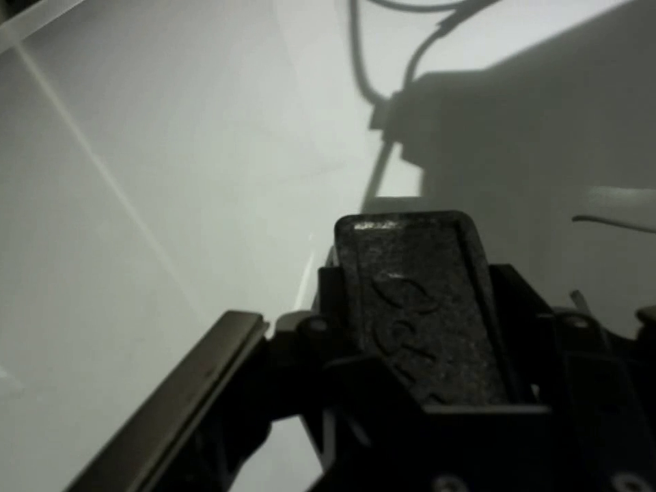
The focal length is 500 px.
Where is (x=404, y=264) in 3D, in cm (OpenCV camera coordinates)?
(2.3, 0.6, 15.4)

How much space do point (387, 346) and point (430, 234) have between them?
4.0 centimetres

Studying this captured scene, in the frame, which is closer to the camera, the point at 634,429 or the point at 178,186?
the point at 634,429

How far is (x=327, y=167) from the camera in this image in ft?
1.26

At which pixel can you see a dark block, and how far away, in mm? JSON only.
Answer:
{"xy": [421, 311], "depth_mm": 146}

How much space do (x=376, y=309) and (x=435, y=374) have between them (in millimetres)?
25

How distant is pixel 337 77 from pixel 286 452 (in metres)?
0.30

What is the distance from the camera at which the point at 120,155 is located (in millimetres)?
478

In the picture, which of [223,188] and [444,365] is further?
[223,188]

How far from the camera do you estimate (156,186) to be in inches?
17.15

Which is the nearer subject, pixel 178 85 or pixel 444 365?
pixel 444 365

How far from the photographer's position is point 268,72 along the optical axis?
0.47m

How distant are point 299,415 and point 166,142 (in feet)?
1.29

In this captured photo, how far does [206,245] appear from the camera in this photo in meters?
0.39

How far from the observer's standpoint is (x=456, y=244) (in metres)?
0.16

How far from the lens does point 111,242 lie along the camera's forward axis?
1.390ft

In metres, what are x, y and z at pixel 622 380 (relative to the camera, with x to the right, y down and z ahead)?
(0.057, 0.026, 0.096)

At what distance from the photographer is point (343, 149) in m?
0.39
